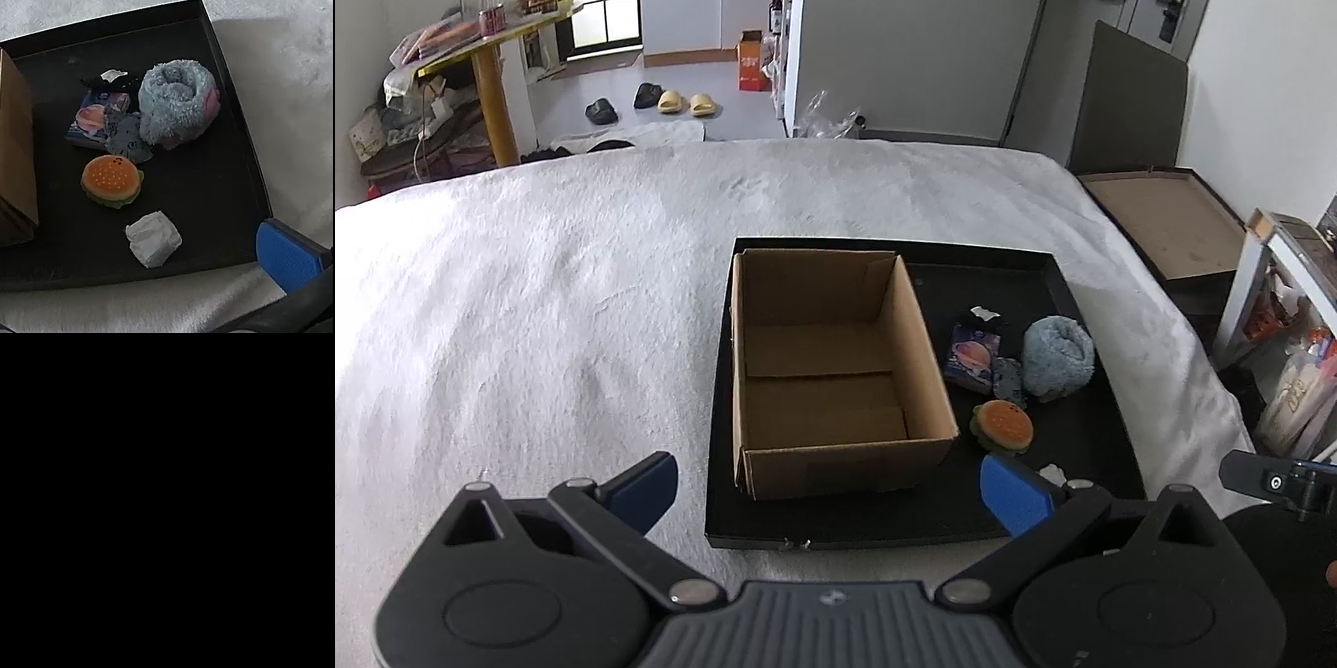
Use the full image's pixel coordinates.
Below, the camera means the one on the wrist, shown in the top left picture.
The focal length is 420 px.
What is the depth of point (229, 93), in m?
0.43
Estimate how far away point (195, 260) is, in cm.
32.4
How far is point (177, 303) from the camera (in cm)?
32.3
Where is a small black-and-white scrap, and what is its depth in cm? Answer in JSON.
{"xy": [110, 80], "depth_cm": 45.8}
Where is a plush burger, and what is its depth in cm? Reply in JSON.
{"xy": [113, 181], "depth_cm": 37.7}
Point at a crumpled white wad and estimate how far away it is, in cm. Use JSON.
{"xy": [153, 237], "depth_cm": 33.6}
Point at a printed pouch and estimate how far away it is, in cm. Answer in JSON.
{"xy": [96, 120], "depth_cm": 43.4}
